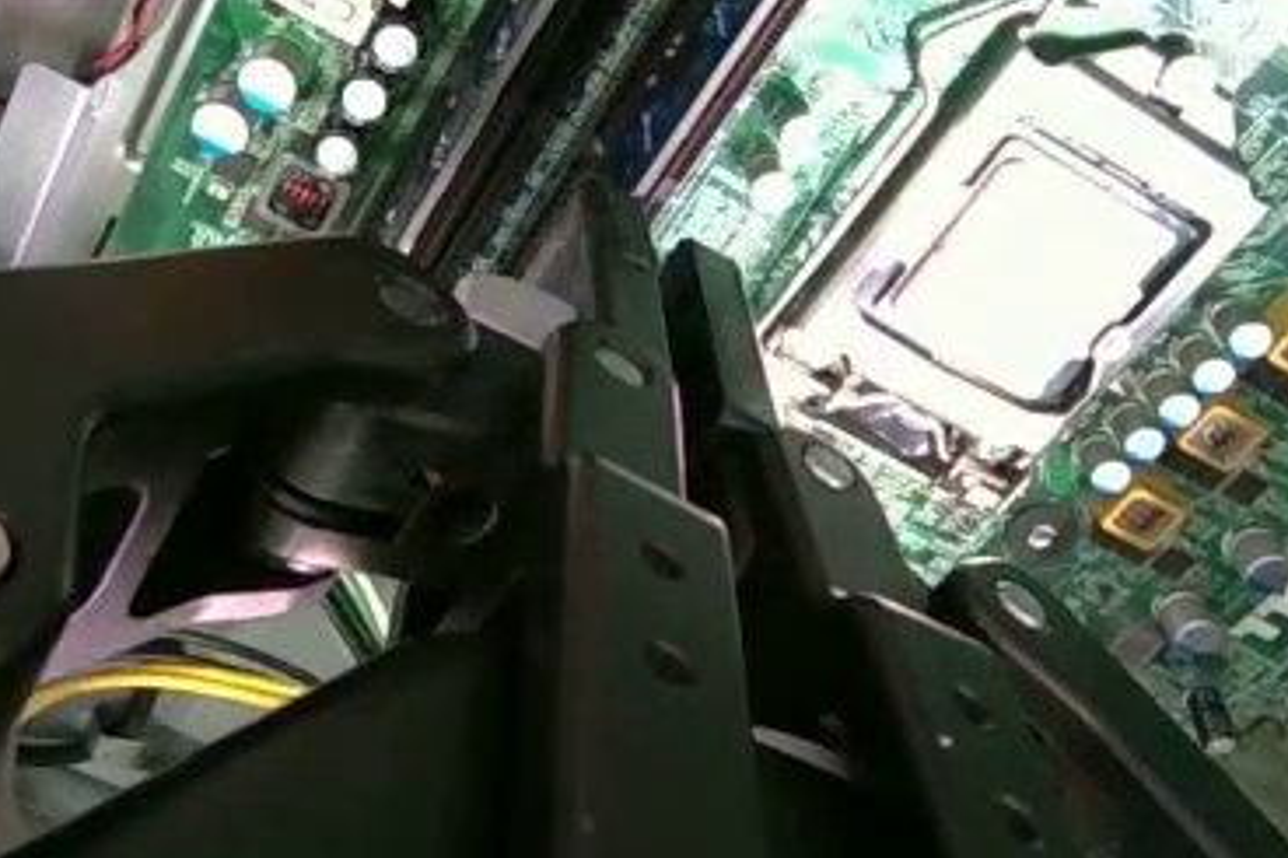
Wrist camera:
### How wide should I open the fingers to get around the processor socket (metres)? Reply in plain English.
Just about 0.066 m.

